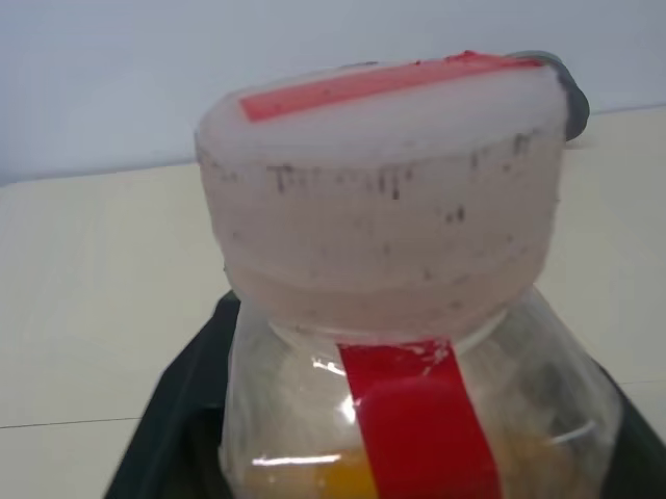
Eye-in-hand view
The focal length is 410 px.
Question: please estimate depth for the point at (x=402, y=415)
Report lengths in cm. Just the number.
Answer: 6.1

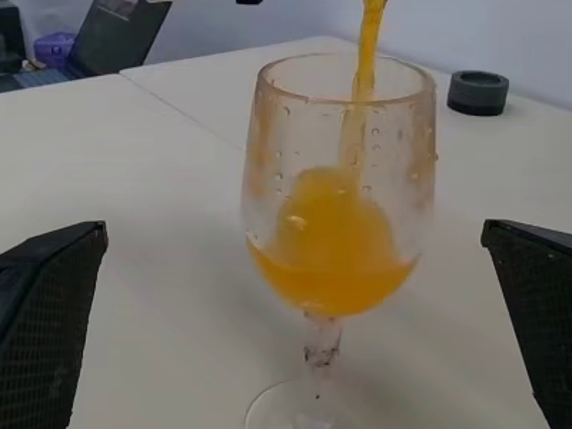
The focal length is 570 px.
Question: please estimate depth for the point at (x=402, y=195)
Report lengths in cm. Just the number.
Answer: 19.2

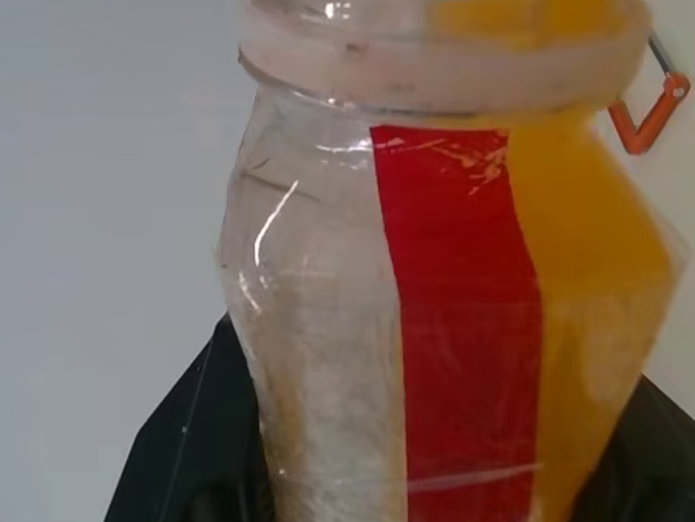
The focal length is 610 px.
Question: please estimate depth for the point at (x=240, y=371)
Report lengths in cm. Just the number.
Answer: 7.1

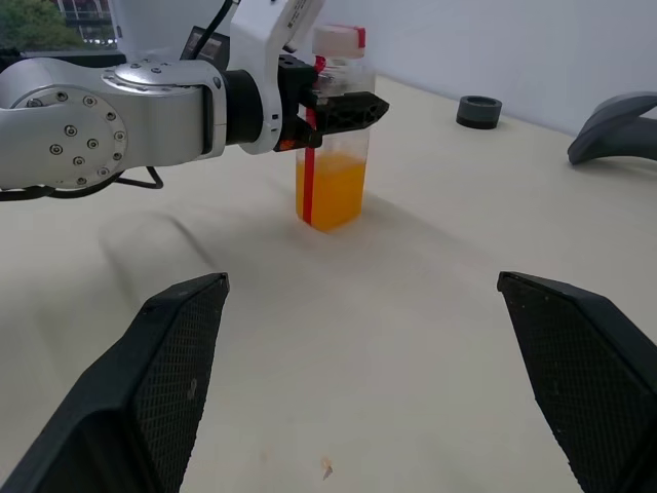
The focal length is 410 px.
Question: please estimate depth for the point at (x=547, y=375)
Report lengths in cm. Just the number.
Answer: 8.3

